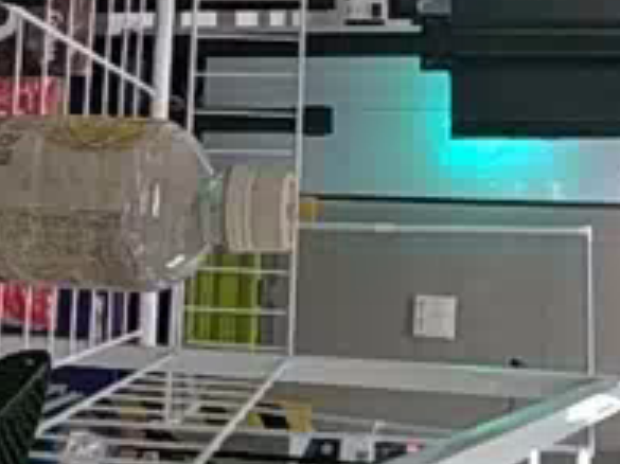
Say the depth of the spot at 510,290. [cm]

Around 203.9 cm.

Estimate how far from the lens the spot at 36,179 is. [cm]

Around 22.9 cm.

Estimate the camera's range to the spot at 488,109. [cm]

Around 143.0 cm.

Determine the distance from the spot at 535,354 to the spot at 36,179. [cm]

Around 197.5 cm.

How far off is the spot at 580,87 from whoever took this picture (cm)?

Around 137.5 cm.

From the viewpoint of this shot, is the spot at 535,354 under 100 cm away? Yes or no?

No.

